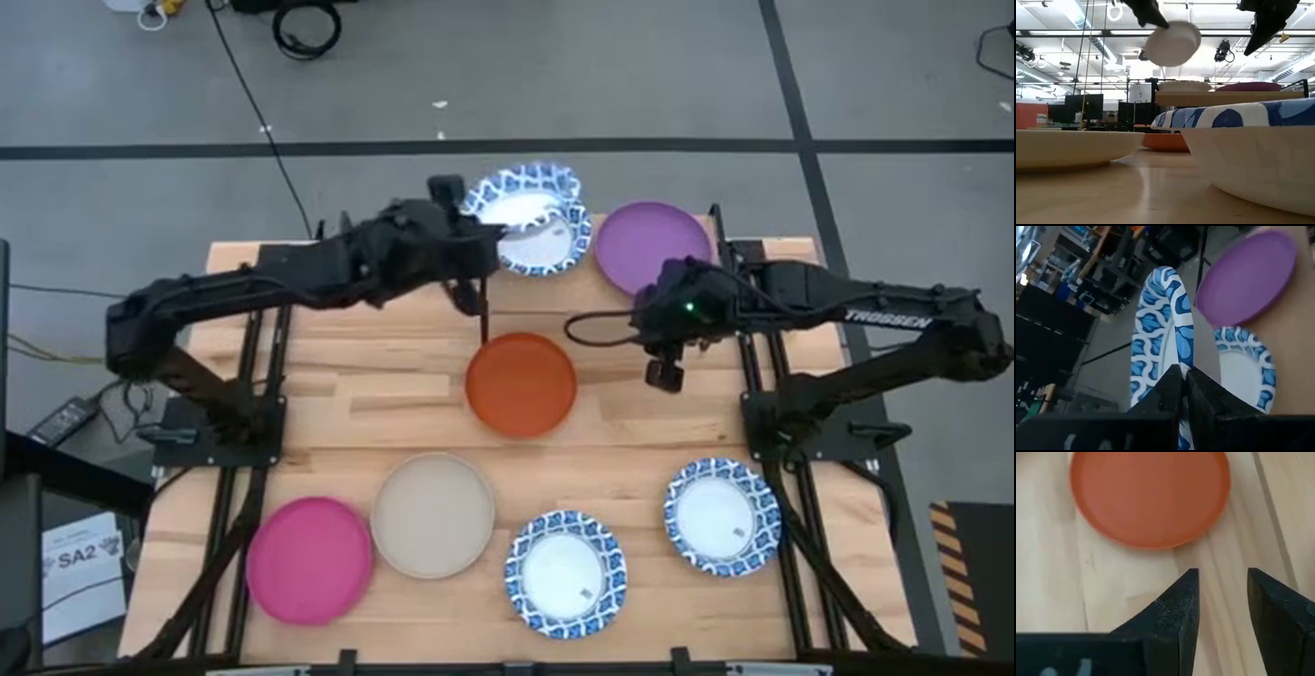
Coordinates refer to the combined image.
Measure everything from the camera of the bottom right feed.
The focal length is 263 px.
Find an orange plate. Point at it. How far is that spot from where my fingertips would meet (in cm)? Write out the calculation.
Where the fingertips would meet: at (1227, 577), depth ≈ 10.9 cm
Orange plate: at (1151, 476), depth ≈ 34.7 cm
Ahead = object depth - fingertip depth = 34.7 - 10.9 = 23.8 cm
Right of the fingertips ≈ -7.7 cm
Down from the fingertips ≈ -9.4 cm
Distance = sqrt(ahead^2 + right^2 + down^2) = sqrt(23.8^2 + (-7.7)^2 + (-9.4)^2) = 26.7 cm
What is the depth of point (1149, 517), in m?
0.331
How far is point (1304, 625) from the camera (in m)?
0.062
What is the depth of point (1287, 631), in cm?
6.9
